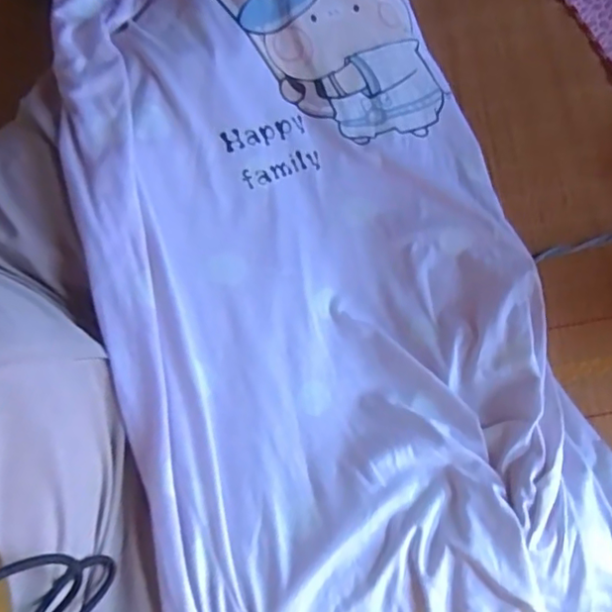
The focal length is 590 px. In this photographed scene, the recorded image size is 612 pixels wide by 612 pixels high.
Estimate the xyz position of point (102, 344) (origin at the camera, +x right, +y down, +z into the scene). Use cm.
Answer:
(-13.4, 2.4, 44.6)

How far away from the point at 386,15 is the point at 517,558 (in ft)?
1.523

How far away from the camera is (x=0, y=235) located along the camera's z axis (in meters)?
0.477

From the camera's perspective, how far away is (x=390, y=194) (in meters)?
0.526

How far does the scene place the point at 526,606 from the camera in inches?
15.36

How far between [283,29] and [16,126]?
223 millimetres

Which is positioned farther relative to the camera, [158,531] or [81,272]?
[81,272]

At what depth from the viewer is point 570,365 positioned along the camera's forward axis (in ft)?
1.645

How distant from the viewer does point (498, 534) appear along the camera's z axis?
0.405 meters

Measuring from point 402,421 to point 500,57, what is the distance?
14.27 inches

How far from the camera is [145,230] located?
0.470 meters

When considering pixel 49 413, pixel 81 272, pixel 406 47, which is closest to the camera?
pixel 49 413

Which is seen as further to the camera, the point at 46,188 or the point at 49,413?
the point at 46,188

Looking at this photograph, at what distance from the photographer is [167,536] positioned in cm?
41.3

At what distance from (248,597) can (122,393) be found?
157 mm

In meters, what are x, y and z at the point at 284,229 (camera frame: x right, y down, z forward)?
(-0.013, -0.068, 0.514)

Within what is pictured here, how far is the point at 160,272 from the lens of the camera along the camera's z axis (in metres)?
0.467

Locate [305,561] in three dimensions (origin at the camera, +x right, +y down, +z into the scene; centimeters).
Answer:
(0.5, 16.6, 40.7)

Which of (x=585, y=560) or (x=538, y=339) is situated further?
(x=538, y=339)

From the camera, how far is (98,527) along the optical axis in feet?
1.351

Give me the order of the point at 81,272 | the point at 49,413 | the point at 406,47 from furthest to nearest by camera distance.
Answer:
the point at 406,47
the point at 81,272
the point at 49,413

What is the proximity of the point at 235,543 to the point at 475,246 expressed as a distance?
0.307 metres
